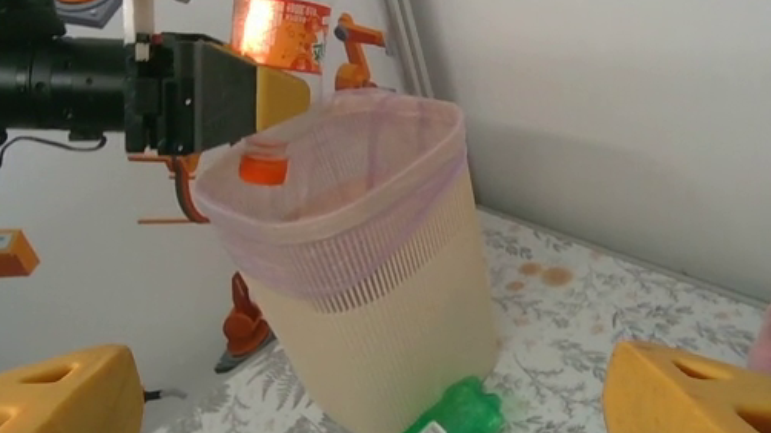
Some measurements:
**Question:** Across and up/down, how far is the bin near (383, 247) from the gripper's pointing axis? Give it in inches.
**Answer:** right by 0.5 inches and down by 9.0 inches

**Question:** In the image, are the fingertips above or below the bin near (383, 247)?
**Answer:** below

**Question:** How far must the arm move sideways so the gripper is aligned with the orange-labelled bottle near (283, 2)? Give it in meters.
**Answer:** left by 0.051 meters

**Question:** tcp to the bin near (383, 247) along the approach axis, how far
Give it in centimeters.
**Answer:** approx. 36.0 centimeters

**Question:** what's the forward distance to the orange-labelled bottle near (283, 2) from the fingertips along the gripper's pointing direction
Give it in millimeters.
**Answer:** approx. 293 millimeters

